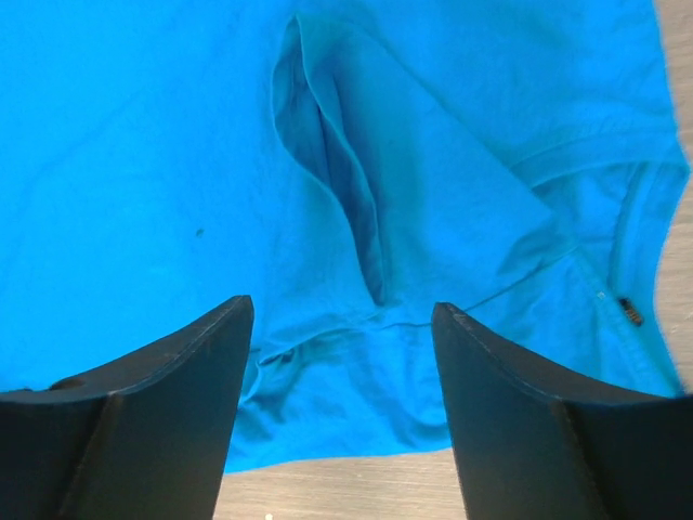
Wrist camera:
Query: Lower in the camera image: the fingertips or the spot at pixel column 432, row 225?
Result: the fingertips
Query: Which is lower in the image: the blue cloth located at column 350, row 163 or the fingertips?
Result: the fingertips
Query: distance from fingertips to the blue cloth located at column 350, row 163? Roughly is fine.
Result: 0.10 m
